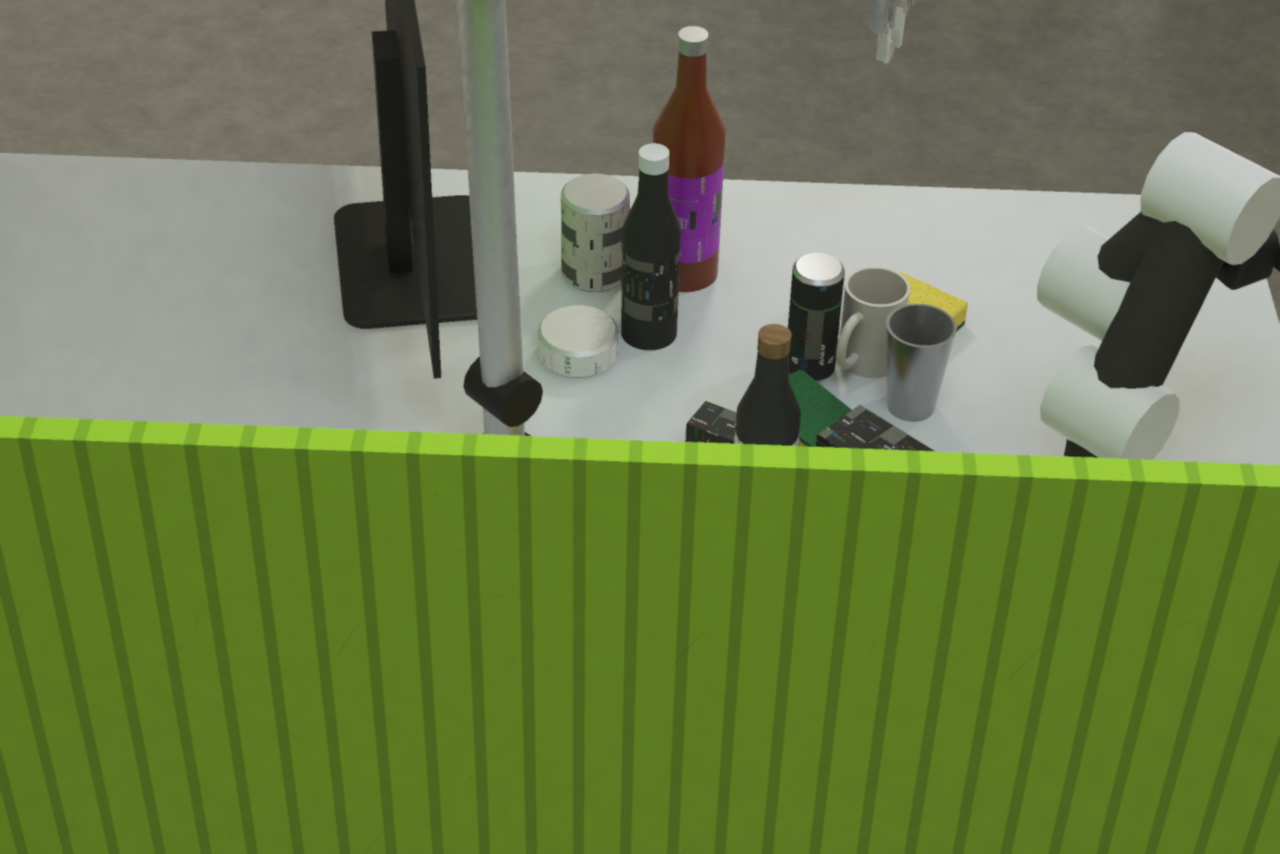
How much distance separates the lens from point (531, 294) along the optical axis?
2423 millimetres

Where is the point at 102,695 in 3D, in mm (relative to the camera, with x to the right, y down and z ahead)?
(-369, 184, 1534)

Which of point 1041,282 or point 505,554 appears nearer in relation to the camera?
point 505,554

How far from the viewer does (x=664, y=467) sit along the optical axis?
1.375 metres

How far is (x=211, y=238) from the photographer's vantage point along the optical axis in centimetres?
248.7

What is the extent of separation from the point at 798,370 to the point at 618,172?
5.798ft

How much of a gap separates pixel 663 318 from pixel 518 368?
0.274m

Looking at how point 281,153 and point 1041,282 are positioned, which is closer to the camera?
point 1041,282

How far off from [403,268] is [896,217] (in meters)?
0.564

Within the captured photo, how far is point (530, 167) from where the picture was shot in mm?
3999

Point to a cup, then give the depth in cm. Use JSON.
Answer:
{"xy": [917, 359], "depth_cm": 221.2}

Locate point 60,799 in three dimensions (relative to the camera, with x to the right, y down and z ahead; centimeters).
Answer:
(-41.7, 26.8, 161.0)

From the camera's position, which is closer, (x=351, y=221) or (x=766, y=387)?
(x=766, y=387)

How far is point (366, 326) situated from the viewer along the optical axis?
2368 mm

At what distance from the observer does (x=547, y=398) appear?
2294 mm

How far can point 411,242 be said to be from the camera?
8.111 ft

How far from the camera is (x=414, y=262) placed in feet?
8.022

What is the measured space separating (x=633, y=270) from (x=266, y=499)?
0.939 meters
